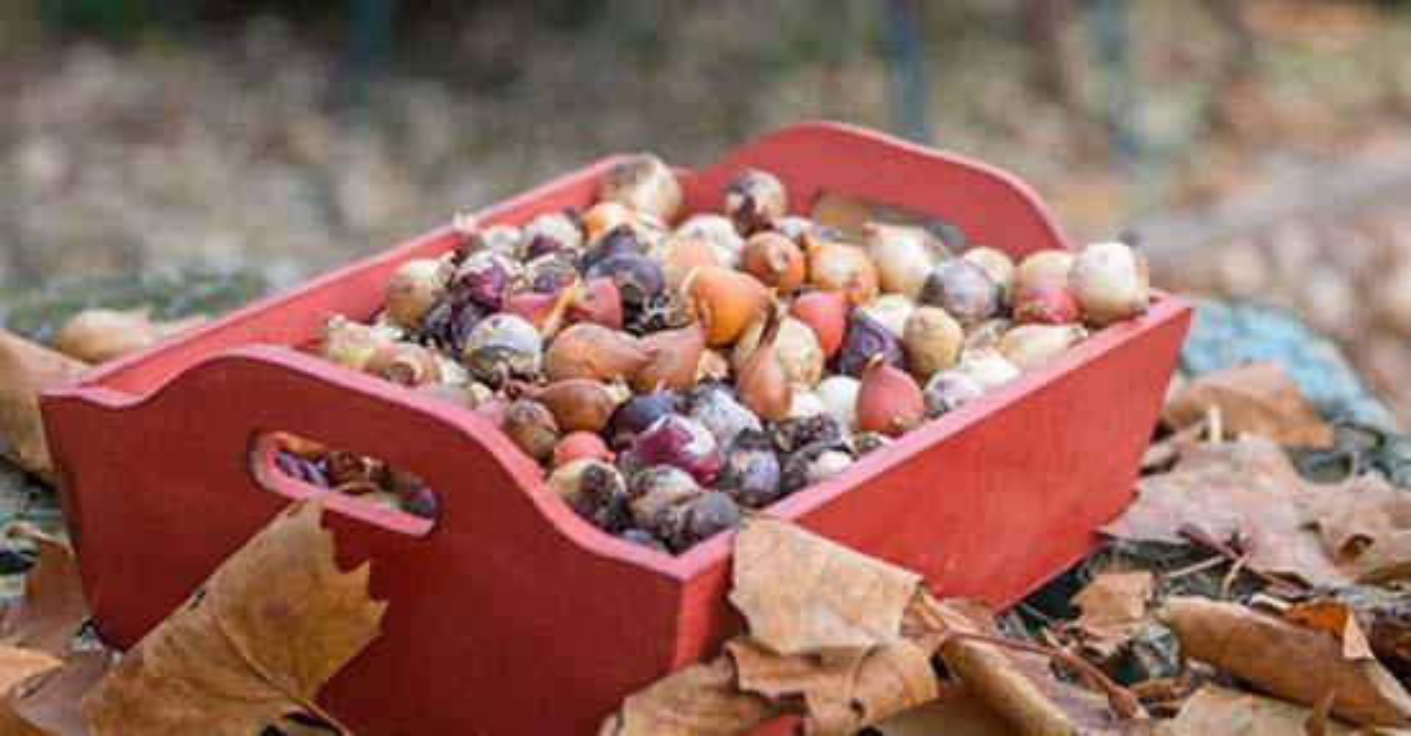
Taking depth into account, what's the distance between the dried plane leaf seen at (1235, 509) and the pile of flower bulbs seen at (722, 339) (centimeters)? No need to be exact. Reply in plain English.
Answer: The Euclidean distance from the dried plane leaf seen at (1235, 509) to the pile of flower bulbs seen at (722, 339) measures 24 cm.
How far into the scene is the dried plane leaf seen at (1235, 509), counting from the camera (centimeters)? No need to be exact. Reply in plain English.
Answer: The estimated depth of the dried plane leaf seen at (1235, 509) from the camera is 143 cm.
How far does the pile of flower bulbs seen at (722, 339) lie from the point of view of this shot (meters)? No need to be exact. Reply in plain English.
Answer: From where the picture was taken, the pile of flower bulbs seen at (722, 339) is about 1.32 m away.
